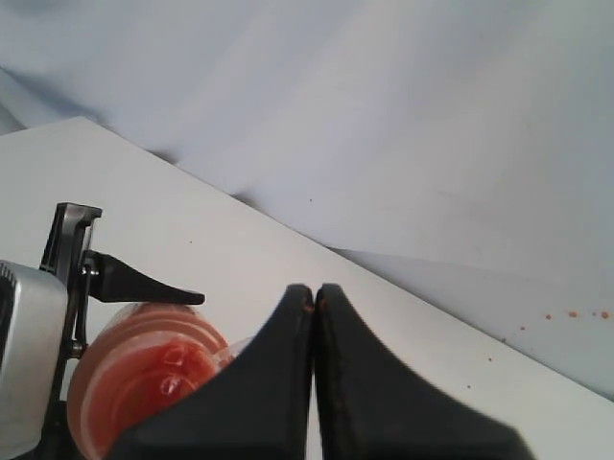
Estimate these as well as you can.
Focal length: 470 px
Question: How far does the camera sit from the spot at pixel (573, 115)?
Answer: 39.9 centimeters

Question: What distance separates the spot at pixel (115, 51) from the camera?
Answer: 78.2 centimeters

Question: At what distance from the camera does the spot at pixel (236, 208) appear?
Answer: 74.3 centimeters

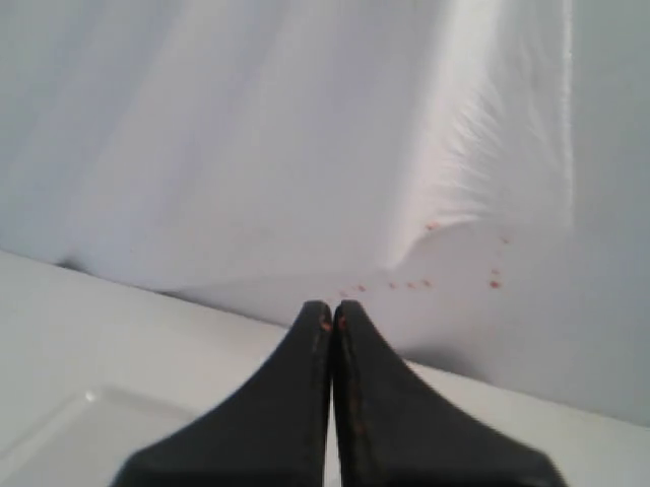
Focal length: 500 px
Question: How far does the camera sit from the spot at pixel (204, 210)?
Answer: 68.1 centimeters

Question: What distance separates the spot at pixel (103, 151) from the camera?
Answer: 69.7 centimeters

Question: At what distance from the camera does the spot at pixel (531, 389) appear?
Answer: 64.3 centimeters

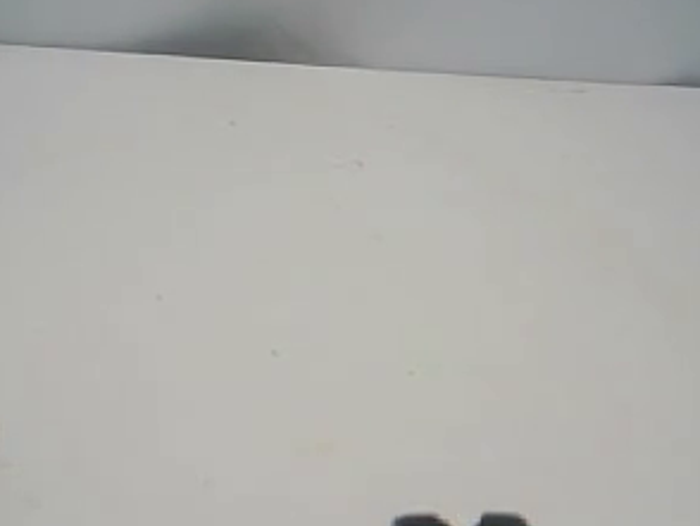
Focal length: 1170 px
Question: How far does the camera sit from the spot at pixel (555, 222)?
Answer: 56.0 centimeters

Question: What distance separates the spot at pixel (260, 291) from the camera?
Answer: 49.8 centimeters

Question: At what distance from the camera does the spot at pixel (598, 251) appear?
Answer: 53.9 centimeters

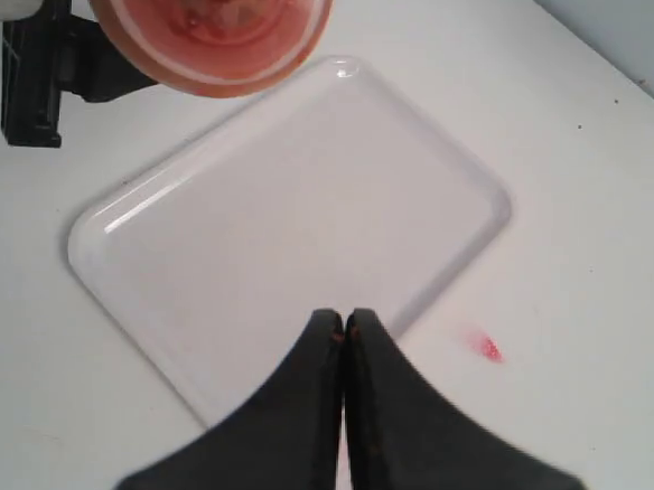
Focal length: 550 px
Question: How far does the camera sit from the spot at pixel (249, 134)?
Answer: 40.3 centimeters

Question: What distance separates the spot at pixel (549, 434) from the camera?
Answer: 34.8 centimeters

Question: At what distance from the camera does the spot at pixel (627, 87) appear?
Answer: 48.7 centimeters

